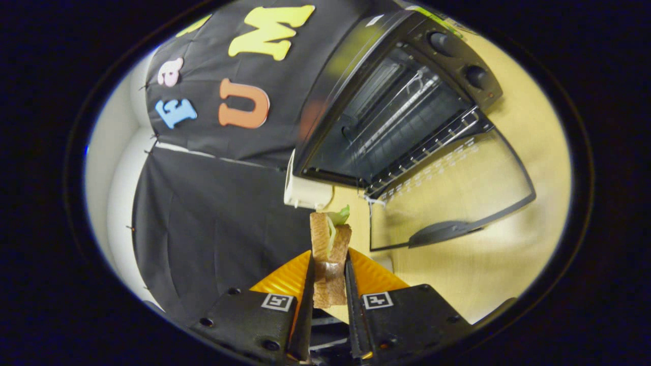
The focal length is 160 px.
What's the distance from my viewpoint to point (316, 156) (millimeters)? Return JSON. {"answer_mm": 245}
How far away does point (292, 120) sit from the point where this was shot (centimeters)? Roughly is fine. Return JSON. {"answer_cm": 69}
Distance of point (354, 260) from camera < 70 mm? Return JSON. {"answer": false}
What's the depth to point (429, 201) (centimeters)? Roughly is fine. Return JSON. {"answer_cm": 23}
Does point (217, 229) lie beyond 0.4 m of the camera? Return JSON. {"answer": true}
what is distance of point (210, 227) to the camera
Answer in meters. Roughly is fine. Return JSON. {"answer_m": 0.65}
